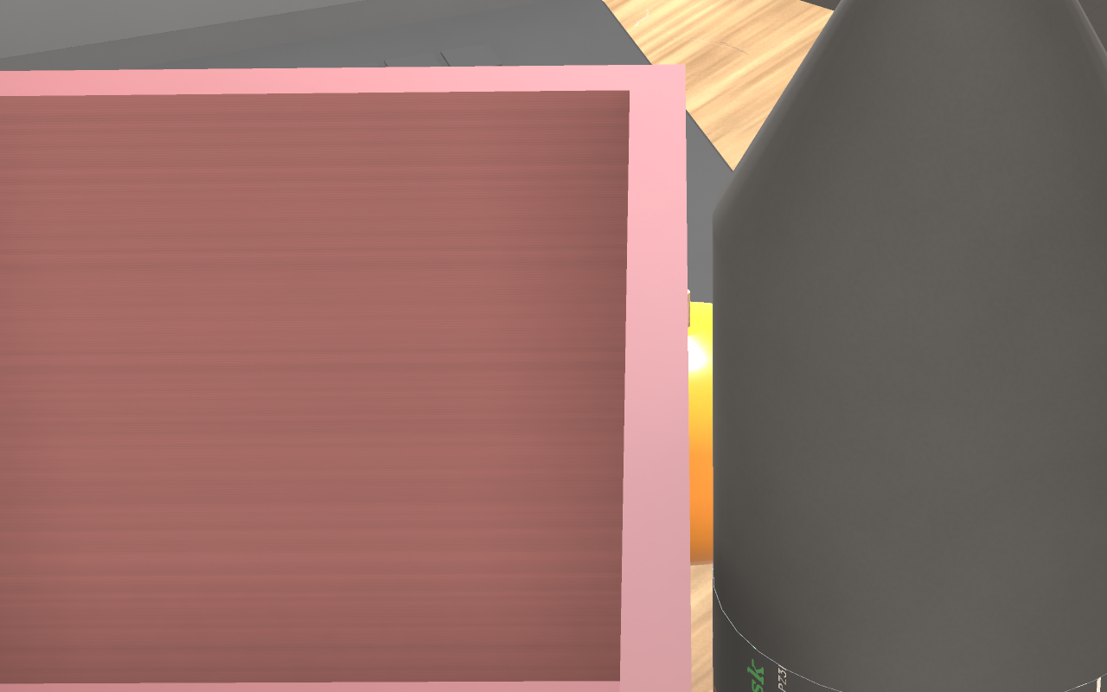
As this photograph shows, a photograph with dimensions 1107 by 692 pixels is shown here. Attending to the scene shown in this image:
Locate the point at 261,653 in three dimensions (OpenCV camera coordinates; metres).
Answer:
(-0.073, 0.077, 0.976)

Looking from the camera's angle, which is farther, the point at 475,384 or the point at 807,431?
the point at 475,384

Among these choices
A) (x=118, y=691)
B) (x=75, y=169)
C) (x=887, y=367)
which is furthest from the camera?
(x=118, y=691)

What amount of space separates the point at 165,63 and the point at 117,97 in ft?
1.200

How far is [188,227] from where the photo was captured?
2.996 feet

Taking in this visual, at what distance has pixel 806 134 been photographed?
684 millimetres

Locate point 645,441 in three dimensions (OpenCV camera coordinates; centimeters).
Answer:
(1.8, 1.9, 76.3)

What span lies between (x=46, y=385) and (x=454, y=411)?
99 millimetres

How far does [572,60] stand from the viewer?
1254 mm

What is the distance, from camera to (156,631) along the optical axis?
0.974 metres

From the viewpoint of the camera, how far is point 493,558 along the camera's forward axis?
0.960 m

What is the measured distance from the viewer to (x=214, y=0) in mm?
1263

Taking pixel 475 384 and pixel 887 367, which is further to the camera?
pixel 475 384

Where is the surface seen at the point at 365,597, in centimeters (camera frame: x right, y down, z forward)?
(-4.7, 6.3, 96.7)

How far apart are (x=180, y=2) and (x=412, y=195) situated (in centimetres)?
37.2

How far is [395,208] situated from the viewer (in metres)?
0.909

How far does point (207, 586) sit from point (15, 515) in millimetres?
51

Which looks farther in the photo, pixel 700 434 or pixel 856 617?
pixel 700 434

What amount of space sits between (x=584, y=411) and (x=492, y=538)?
0.143 ft

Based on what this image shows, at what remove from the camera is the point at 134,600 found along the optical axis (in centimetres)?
96.9

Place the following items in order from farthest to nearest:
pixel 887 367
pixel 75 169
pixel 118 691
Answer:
1. pixel 118 691
2. pixel 75 169
3. pixel 887 367

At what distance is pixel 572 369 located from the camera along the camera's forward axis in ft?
3.054

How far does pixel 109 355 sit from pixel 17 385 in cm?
2.4
